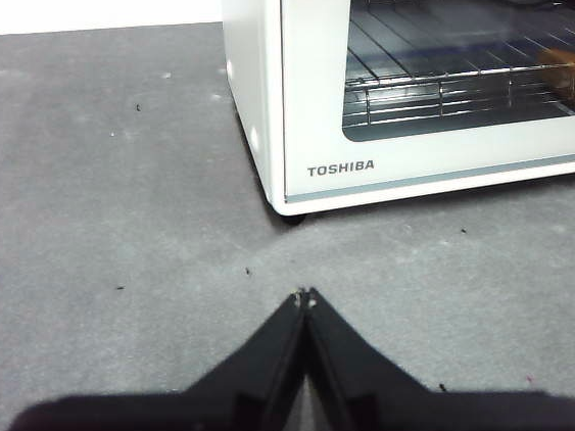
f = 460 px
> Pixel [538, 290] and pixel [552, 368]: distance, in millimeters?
51 millimeters
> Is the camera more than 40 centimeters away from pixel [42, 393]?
No
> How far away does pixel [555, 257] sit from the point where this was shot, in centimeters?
27.6 centimeters
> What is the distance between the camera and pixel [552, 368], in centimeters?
21.8 centimeters
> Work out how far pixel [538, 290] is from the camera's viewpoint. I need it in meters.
0.257 meters
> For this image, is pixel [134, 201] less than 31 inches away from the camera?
Yes
